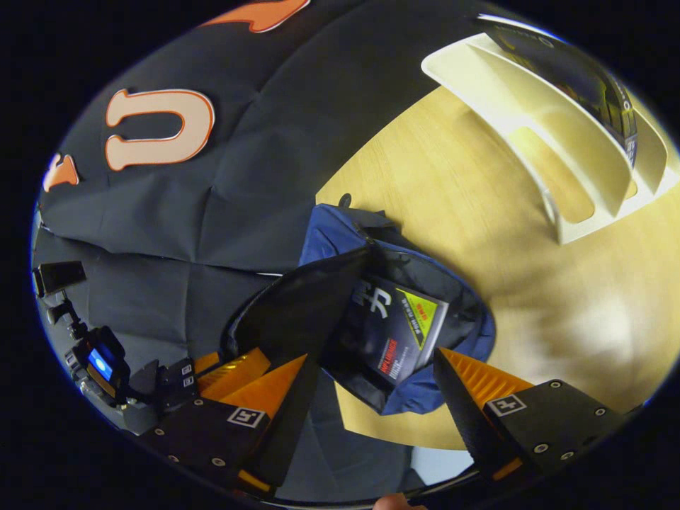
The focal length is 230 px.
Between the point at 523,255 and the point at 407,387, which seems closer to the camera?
the point at 523,255

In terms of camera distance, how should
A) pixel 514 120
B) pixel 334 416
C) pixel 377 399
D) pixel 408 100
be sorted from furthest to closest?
pixel 334 416 → pixel 408 100 → pixel 377 399 → pixel 514 120

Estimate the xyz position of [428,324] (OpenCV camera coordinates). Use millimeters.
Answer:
(122, 111, 288)

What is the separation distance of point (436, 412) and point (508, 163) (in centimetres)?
46.3

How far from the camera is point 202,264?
27.73 inches

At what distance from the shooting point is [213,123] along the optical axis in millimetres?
352

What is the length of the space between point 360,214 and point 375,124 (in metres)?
0.300

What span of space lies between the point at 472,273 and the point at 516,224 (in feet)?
0.330

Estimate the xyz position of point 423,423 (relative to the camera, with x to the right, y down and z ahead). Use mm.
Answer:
(139, 345, 283)

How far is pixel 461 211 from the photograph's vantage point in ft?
1.009

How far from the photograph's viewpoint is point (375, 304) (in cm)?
37.1

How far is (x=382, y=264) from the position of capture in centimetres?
35.0

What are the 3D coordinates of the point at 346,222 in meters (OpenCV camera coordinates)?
(0.010, -0.061, 0.369)

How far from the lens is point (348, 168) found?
0.588 metres

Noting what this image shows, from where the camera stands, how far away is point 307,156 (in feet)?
1.785

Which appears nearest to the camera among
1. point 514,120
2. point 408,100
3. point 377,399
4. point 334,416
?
point 514,120

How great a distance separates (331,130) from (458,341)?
550 mm

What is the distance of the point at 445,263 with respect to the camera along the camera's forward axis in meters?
0.323

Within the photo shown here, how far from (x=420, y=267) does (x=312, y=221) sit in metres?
0.230

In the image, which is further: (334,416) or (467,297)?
(334,416)

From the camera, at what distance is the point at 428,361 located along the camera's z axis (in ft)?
0.917

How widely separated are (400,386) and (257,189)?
623 mm
